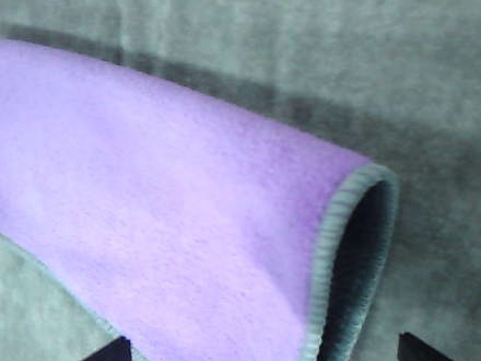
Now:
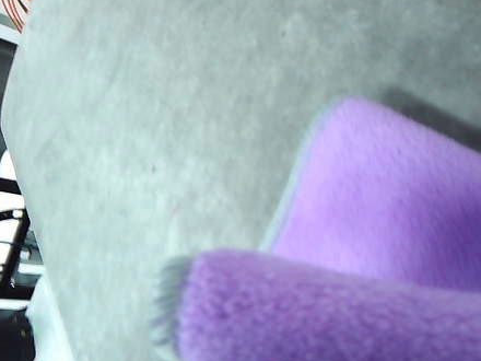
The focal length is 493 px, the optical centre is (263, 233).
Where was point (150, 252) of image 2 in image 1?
out of view
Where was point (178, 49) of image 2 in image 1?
out of view
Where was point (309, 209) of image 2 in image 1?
out of view
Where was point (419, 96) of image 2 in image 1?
[9, 24]
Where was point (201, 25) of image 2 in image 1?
out of view
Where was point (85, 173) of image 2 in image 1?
out of view
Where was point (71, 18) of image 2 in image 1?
out of view
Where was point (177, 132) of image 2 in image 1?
out of view
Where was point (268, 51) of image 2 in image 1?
out of view
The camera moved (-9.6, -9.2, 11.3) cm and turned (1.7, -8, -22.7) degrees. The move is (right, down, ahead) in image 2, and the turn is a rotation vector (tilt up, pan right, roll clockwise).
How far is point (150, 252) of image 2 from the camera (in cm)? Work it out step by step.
Match in image 1: out of view, so can't triangulate
Estimated depth ≈ 28.9 cm
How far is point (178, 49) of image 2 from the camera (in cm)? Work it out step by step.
Match in image 1: out of view, so can't triangulate
Estimated depth ≈ 29.9 cm
